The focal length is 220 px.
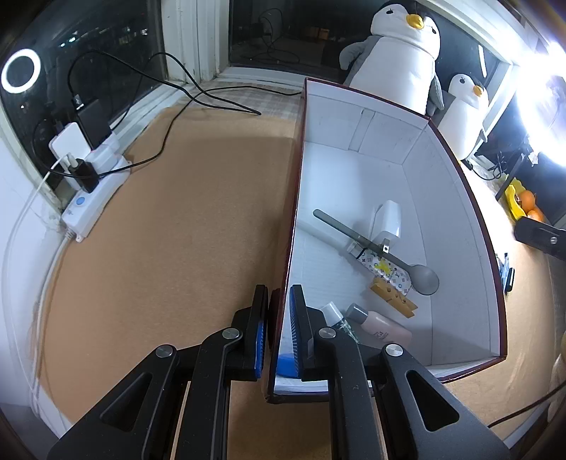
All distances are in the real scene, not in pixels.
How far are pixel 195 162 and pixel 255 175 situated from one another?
86 millimetres

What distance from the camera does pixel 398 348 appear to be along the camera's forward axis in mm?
65

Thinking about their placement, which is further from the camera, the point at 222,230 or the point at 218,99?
the point at 218,99

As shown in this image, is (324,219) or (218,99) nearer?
(324,219)

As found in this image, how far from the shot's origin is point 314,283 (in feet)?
0.658

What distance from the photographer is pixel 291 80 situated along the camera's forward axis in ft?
1.346

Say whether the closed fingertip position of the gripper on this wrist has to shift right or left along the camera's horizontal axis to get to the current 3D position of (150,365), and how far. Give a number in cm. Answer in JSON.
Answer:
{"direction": "left", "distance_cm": 4.5}

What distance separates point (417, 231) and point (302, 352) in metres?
0.251

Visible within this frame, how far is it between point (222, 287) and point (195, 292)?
0.086ft

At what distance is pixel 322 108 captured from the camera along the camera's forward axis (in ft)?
0.832

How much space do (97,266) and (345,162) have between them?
34.9cm

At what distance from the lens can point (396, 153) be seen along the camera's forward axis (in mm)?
292

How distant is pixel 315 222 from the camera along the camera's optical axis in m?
0.234

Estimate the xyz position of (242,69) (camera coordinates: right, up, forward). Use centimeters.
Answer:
(-9.2, 40.5, 41.5)

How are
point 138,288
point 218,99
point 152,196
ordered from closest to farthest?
1. point 138,288
2. point 152,196
3. point 218,99

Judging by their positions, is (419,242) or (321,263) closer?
(321,263)

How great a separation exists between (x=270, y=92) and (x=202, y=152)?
238 millimetres

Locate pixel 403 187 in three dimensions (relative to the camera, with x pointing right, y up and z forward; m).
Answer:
(0.185, 0.072, 0.283)

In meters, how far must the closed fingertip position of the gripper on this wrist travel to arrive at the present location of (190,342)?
0.104

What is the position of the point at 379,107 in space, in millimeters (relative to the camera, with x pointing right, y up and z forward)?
(135, 172, 233)

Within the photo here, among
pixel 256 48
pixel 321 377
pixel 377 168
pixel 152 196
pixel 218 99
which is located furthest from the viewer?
pixel 256 48

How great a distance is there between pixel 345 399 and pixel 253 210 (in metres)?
0.208

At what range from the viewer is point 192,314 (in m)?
0.176

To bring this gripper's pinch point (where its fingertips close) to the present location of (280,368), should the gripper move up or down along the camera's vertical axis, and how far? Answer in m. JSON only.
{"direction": "down", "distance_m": 0.056}

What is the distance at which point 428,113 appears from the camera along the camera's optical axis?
31.6cm

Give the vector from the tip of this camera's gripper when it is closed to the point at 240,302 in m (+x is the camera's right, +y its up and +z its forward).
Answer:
(-0.035, -0.026, 0.056)

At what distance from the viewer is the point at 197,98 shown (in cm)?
35.9
